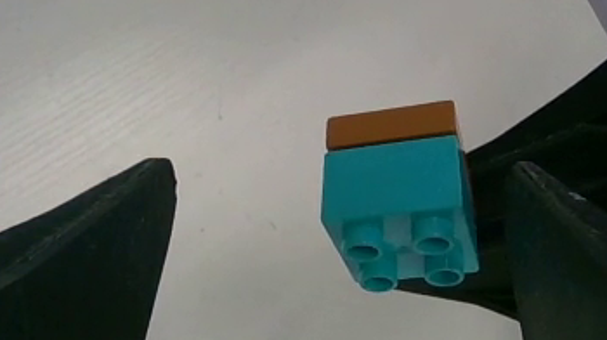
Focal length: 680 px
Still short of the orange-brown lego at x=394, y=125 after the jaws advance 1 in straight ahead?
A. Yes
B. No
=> B.
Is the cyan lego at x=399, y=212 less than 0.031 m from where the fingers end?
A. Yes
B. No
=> A.
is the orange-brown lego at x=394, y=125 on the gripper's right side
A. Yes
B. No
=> A.
